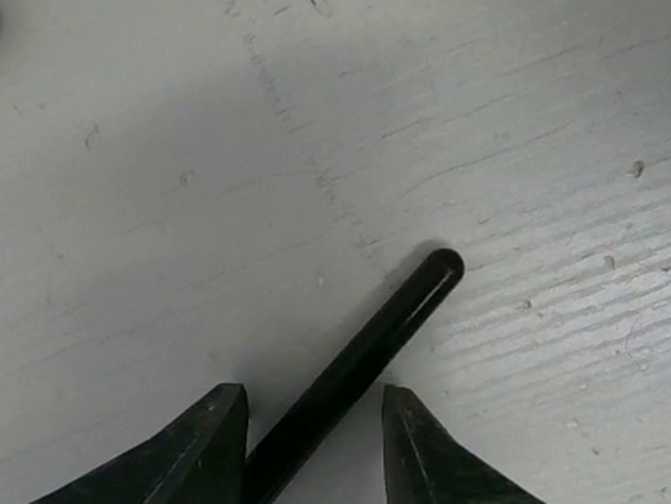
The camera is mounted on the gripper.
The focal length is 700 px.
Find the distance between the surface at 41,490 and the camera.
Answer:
6.1 inches
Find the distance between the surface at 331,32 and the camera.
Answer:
5.3 inches
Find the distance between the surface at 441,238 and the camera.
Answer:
5.6 inches
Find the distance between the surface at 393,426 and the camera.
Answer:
4.8 inches
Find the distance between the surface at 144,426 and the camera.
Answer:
6.0 inches
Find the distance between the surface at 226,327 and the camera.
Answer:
5.8 inches
